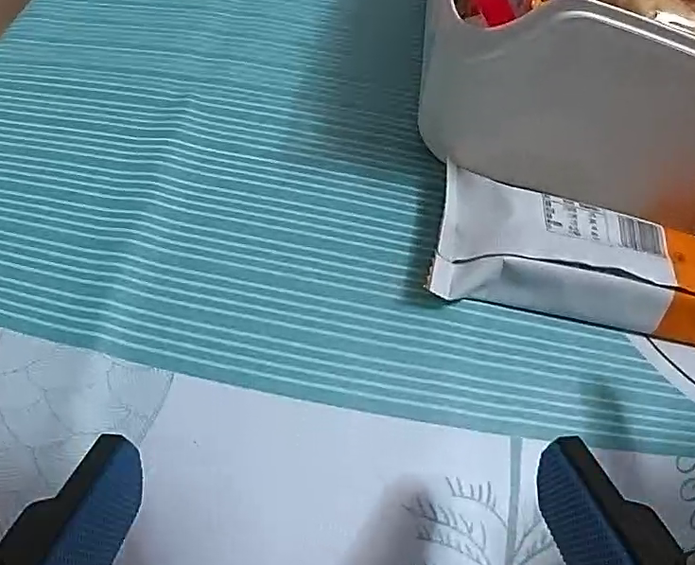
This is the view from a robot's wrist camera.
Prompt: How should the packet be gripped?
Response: Gently, without crushing it

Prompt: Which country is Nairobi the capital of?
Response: Kenya

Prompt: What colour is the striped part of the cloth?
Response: The striped part is teal with pale lines.

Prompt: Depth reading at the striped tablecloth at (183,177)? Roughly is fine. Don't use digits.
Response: Nineteen centimetres

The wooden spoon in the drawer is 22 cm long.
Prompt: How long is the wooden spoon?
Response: The wooden spoon is 22 cm long.

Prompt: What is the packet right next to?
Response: A grey container

